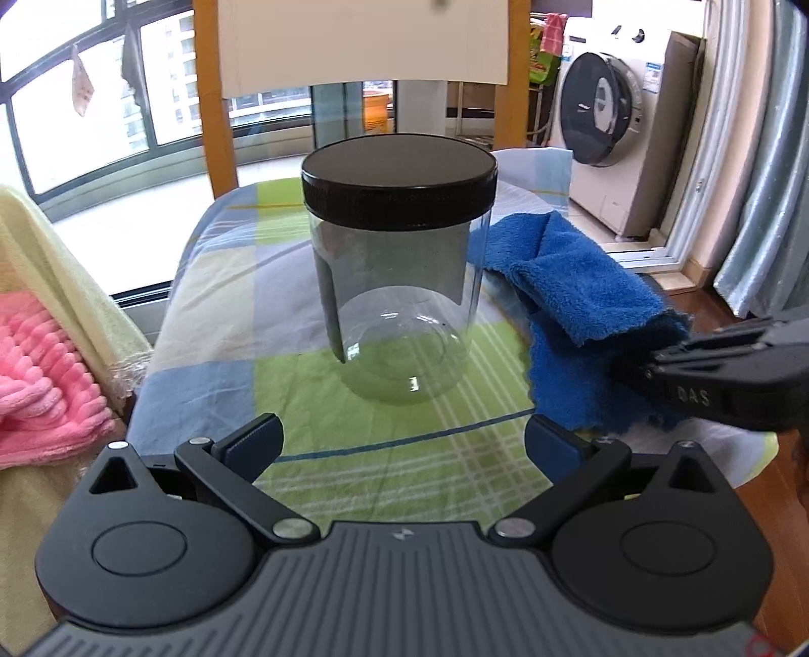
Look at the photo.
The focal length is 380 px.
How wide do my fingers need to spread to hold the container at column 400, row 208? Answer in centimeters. 7.6 centimeters
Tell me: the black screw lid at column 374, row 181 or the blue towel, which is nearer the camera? the black screw lid
